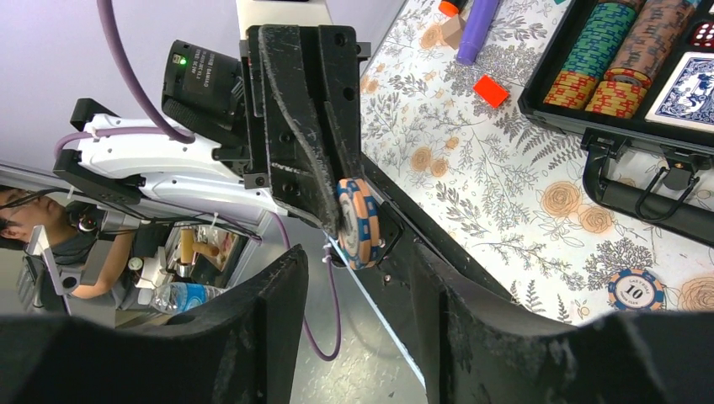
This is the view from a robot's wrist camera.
In this image, the surface at <268, 225> is behind the surface at <572, 293> by roughly 20 inches.
The surface at <594, 221> sits deeper in the scene than the surface at <485, 361>, by 12 inches.
From the camera's viewpoint, the farther of the surface at <622, 47> and the surface at <362, 102> is the surface at <362, 102>.
In this image, the depth of the surface at <555, 45> is roughly 15 inches.
